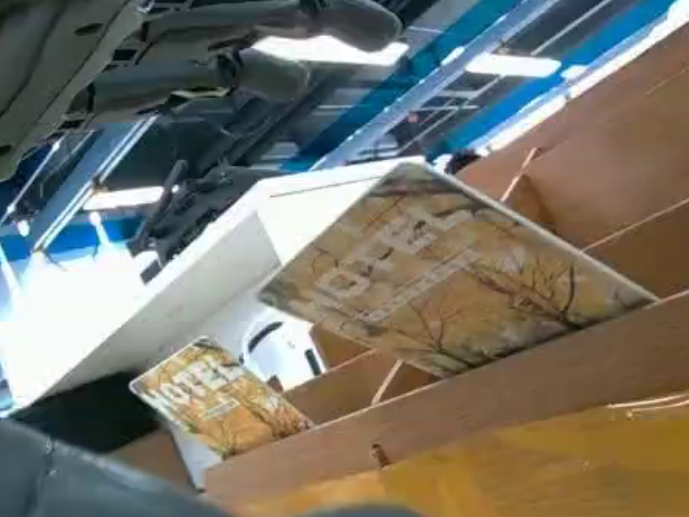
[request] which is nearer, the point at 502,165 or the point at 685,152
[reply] point at 685,152
